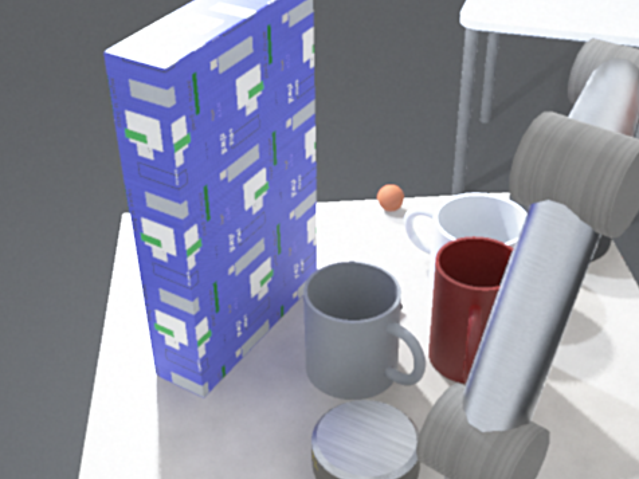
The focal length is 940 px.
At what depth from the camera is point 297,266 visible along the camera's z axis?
88.9 cm

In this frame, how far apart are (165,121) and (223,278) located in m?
0.173

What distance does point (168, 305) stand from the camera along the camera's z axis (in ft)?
2.512

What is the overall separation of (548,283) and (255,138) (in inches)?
12.46

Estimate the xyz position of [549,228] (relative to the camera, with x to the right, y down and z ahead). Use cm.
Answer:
(12.2, -0.6, 50.6)

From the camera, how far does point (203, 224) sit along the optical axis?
0.724m

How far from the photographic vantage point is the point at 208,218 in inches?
28.67

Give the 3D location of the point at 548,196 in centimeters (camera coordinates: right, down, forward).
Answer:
(12.1, -2.3, 50.4)

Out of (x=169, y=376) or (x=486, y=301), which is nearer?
(x=486, y=301)

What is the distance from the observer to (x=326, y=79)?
2.771 meters

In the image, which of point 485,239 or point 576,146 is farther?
point 485,239

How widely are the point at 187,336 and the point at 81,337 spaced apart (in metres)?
1.165

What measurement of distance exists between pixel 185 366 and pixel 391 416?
182 millimetres

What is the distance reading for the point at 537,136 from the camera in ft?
1.655

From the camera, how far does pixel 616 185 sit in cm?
47.9

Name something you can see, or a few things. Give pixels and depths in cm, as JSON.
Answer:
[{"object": "can", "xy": [365, 454], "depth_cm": 71.6}, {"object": "ball", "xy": [391, 197], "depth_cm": 101.6}, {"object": "mug", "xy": [356, 345], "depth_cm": 77.1}]

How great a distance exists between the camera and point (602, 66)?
0.694 m
